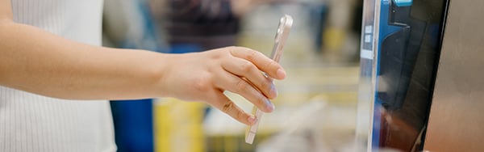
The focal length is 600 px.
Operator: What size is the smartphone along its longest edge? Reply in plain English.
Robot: Roughly 0.145 metres.
